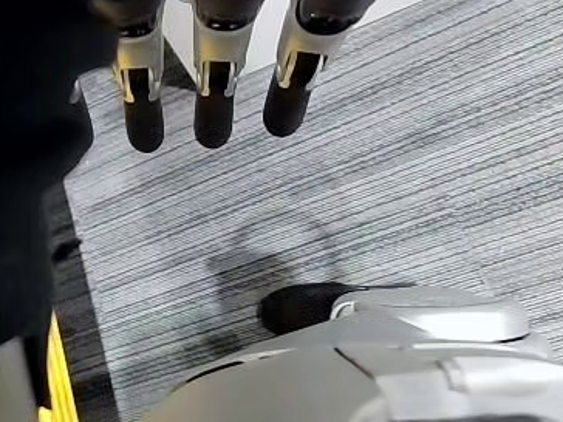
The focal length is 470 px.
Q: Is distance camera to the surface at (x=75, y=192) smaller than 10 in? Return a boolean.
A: false
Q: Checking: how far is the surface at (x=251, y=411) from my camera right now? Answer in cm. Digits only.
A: 9.1
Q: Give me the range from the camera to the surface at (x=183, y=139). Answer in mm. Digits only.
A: 629
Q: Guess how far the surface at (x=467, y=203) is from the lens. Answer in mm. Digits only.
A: 562
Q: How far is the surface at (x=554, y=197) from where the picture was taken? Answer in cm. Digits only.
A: 55.2
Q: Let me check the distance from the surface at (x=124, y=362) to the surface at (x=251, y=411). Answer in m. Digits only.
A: 0.578
